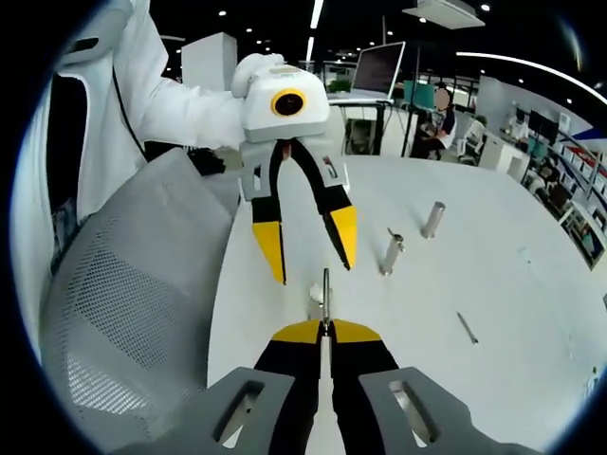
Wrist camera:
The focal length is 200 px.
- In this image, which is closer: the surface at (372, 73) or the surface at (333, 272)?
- the surface at (333, 272)
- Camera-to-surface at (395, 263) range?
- 26.7 centimeters
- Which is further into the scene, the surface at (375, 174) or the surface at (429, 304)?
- the surface at (375, 174)
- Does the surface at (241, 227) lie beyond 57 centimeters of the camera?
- no
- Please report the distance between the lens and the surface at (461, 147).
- 185.8 centimeters
